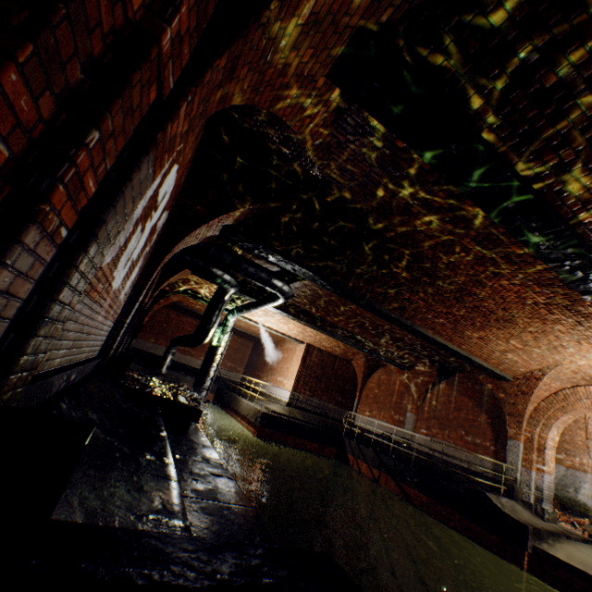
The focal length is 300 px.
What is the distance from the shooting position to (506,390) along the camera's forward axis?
38.7 ft

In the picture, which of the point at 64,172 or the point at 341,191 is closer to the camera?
the point at 64,172

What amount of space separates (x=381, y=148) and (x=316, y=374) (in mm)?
16364

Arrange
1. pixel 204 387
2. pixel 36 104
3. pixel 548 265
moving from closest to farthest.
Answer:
pixel 36 104 < pixel 548 265 < pixel 204 387

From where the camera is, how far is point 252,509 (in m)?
3.07

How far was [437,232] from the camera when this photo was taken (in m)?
5.41

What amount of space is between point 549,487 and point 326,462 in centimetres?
929

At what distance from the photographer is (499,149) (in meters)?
3.36

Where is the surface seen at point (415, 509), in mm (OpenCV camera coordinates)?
(4610, 8205, 11391)

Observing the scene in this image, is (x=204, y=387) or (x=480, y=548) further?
(x=204, y=387)

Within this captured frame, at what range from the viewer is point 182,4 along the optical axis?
143 cm

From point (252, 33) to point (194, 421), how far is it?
6.55m

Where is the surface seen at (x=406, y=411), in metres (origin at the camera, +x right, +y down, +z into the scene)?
(6.08, 6.33, 16.28)

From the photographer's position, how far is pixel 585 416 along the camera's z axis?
43.0ft

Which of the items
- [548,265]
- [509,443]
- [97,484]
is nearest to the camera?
[97,484]

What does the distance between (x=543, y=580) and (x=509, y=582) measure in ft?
2.85

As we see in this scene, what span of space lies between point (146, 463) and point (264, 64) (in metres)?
3.84

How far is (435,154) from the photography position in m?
3.52

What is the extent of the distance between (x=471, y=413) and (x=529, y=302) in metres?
8.84

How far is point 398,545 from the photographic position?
1139cm

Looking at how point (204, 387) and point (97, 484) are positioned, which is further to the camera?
point (204, 387)

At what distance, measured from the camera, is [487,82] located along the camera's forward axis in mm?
2867

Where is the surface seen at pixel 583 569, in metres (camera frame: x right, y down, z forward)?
(7.21, 6.86, 7.43)
